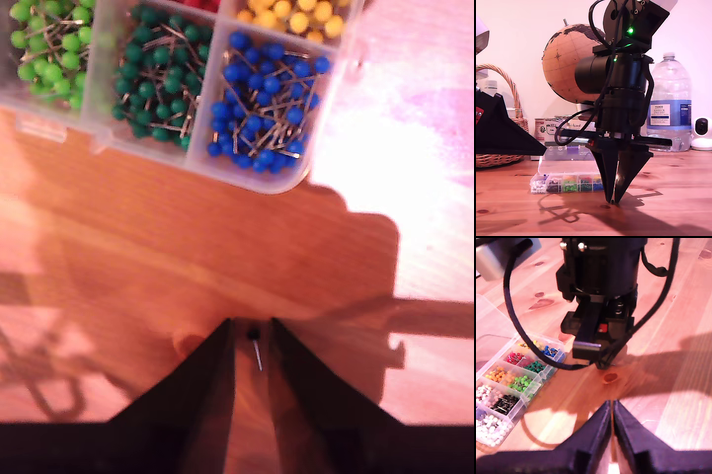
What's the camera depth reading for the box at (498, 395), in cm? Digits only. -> 22.8
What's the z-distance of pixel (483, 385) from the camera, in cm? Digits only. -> 23.9
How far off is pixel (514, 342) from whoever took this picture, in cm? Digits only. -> 27.4
